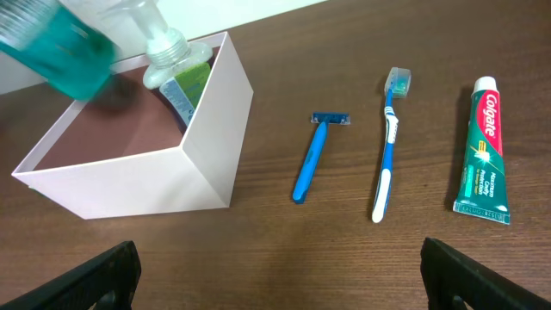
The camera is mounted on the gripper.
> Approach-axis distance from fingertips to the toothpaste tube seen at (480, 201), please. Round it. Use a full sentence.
Along the gripper's pointing direction, the toothpaste tube lies ahead of the fingertips by 10 cm.
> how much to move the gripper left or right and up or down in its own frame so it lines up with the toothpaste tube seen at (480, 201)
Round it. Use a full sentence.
To line the gripper up with the toothpaste tube seen at (480, 201) in its own frame, it should move 15 cm right and 4 cm down.
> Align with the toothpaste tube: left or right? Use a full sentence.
With respect to the fingers, the toothpaste tube is located on the right.
